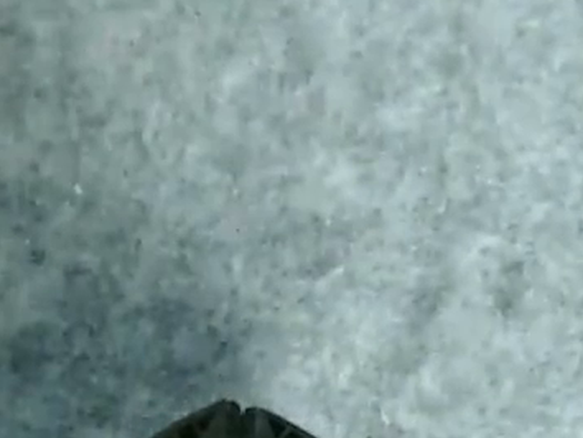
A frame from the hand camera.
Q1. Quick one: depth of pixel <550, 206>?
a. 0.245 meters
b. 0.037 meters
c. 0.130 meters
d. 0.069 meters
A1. c

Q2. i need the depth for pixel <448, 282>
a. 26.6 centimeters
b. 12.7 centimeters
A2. b

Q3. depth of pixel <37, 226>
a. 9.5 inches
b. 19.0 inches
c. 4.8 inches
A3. c

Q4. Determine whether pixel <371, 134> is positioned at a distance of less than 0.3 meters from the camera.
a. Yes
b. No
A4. a

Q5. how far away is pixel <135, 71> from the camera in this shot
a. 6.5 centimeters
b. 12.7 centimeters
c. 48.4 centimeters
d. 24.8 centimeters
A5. b

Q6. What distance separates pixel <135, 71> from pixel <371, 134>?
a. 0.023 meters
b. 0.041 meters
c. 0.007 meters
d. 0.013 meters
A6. b

